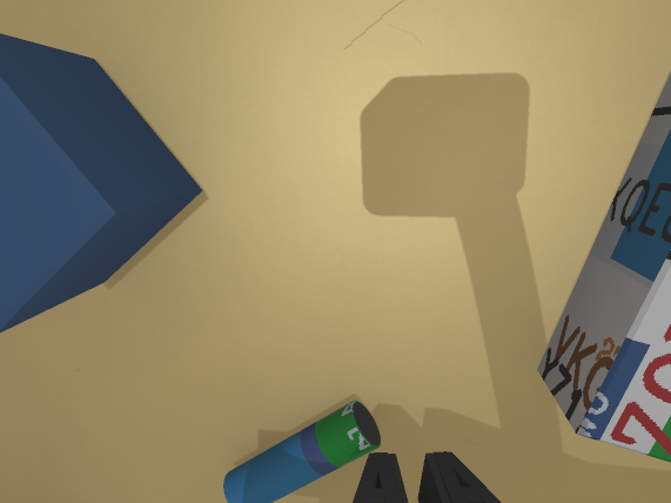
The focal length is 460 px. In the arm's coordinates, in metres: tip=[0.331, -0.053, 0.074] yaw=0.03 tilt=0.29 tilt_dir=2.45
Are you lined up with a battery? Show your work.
Battery: pixel (302, 458)
Going straight down, the gripper lands at: (405, 423)
Gap right in the image ~ -0.028 m
Gap up in the image ~ -0.006 m
Image right, in the arm's axes = (cos(yaw), sin(yaw)) = (cos(0.03), sin(0.03)) = (1.000, 0.030)
Image up, in the arm's axes = (-sin(yaw), cos(yaw)) = (-0.030, 1.000)
Move = gap right * image right + gap up * image up = -0.028 * (1.000, 0.030) + (-0.006) * (-0.030, 1.000) = (-0.028, -0.007) m
New position = tip + move = (0.331, -0.053) + (-0.028, -0.007) = (0.303, -0.060) m
Distance to move = sqrt((-0.028)**2 + (-0.007)**2) = 0.029 m
Lined up (within 0.02 m)? 0.029 >= 0.02, so no
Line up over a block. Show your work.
Block: pixel (33, 174)
Going straight down, the gripper lands at: (405, 423)
Gap right in the image ~ -0.073 m
Gap up in the image ~ 0.074 m
Image right, in the arm's axes = (cos(yaw), sin(yaw)) = (cos(0.03), sin(0.03)) = (1.000, 0.030)
Image up, in the arm's axes = (-sin(yaw), cos(yaw)) = (-0.030, 1.000)
Move = gap right * image right + gap up * image up = -0.073 * (1.000, 0.030) + 0.074 * (-0.030, 1.000) = (-0.075, 0.072) m
New position = tip + move = (0.331, -0.053) + (-0.075, 0.072) = (0.256, 0.019) m
Distance to move = sqrt((-0.075)**2 + 0.072**2) = 0.104 m
Lined up to begin with (within 0.02 m)? 0.104 >= 0.02, so no
